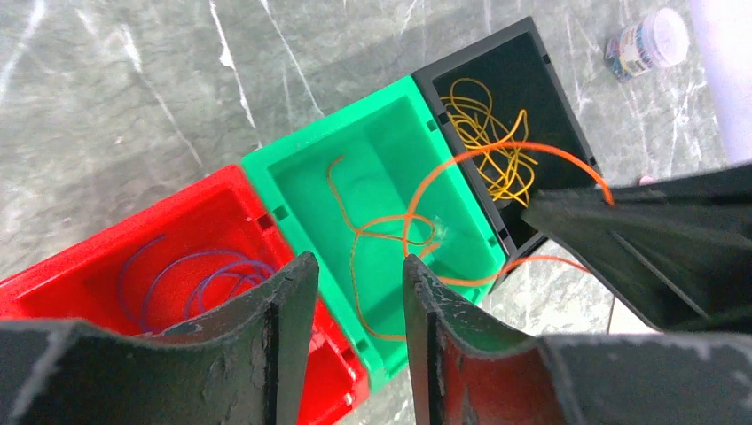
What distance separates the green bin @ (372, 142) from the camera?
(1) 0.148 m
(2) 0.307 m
2
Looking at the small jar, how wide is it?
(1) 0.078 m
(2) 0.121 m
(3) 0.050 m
3
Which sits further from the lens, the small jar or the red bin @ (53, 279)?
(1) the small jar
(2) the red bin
1
